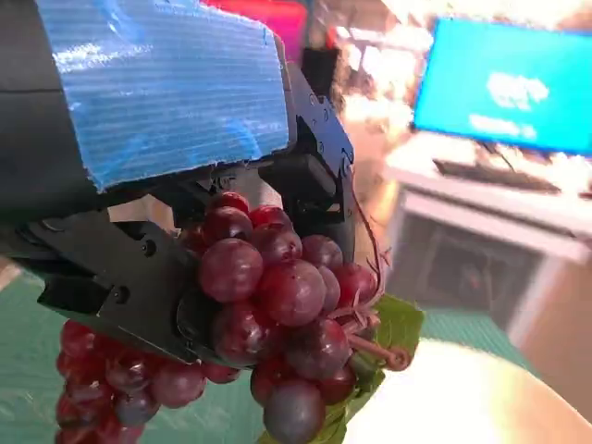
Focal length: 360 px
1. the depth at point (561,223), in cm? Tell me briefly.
The distance between the lens and point (561,223) is 112.7cm.
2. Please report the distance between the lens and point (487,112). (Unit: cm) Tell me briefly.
The range from the camera to point (487,112) is 122.4cm.
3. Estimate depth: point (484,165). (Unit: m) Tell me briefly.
Point (484,165) sits 1.370m from the camera.
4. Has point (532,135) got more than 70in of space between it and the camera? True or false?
false
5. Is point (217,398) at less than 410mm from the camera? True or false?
true
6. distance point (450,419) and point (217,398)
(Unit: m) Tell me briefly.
The vector from point (450,419) to point (217,398) has a length of 0.200m.
